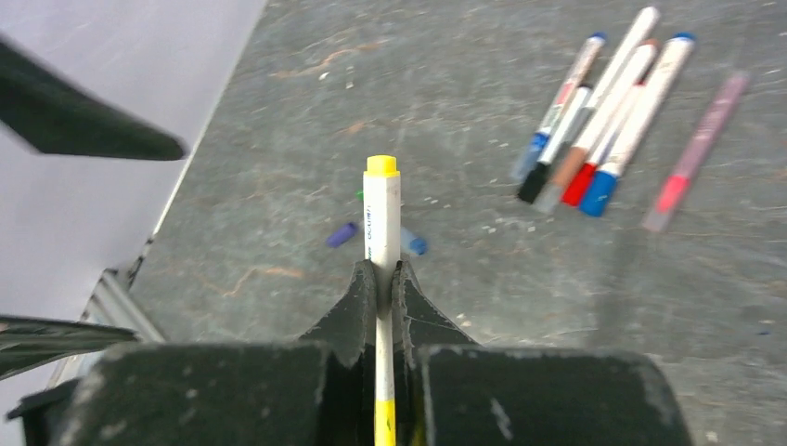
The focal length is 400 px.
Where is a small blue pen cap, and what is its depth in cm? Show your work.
Pixel: (599, 192)
Edges: (587, 215), (609, 173)
Apparent size = √((609 − 587)² + (215 − 173)²) = 47 px
Real size ≈ 3.3 cm
Distance from the camera = focal length × real size / apparent size = 400 × 3.3 / 47 = 28.1 cm
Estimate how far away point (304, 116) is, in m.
0.480
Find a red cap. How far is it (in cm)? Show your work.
Pixel: (574, 190)
Edges: (568, 203), (591, 163)
Apparent size = √((591 − 568)² + (203 − 163)²) = 46 px
Real size ≈ 3.4 cm
Distance from the camera = focal length × real size / apparent size = 400 × 3.4 / 46 = 29.6 cm
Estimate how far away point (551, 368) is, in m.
0.033
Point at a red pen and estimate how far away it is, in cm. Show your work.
Pixel: (730, 92)
Edges: (651, 229), (742, 71)
Apparent size = √((742 − 651)² + (229 − 71)²) = 182 px
Real size ≈ 12.2 cm
Distance from the camera = focal length × real size / apparent size = 400 × 12.2 / 182 = 26.8 cm
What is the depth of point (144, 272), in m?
0.572
